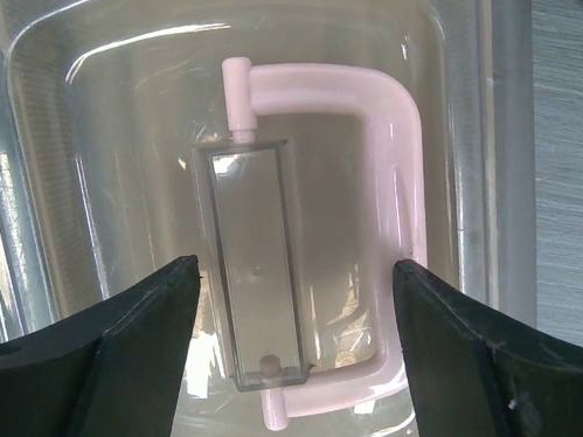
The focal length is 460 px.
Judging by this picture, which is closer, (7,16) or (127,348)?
(127,348)

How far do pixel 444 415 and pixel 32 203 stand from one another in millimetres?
133

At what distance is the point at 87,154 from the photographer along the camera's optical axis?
6.28 inches

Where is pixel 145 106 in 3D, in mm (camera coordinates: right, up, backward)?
(-50, 39, -159)

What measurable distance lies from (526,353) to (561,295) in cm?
36.5

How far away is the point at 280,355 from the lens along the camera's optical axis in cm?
14.6

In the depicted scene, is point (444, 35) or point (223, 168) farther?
point (444, 35)

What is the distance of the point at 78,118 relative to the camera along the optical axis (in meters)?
0.157

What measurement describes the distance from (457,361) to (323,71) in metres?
0.086

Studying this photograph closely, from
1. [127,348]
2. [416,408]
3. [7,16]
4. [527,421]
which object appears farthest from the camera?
[7,16]

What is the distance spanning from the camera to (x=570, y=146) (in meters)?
0.358

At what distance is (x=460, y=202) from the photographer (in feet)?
0.537

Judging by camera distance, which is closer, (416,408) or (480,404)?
(480,404)

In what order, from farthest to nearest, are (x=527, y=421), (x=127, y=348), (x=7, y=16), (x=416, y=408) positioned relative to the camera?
(x=7, y=16) > (x=416, y=408) > (x=127, y=348) > (x=527, y=421)

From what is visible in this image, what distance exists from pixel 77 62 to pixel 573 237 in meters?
0.381

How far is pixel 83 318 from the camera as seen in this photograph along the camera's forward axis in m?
0.094

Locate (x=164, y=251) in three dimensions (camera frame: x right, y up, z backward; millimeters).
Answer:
(-46, -12, -167)

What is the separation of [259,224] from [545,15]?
32.2 centimetres

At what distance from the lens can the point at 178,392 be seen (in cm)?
12.8

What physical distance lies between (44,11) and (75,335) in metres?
0.115

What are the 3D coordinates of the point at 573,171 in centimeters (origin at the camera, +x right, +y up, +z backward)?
(22.7, 3.8, -36.2)

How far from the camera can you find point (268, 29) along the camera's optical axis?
6.15 inches

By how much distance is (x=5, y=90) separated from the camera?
0.141 m
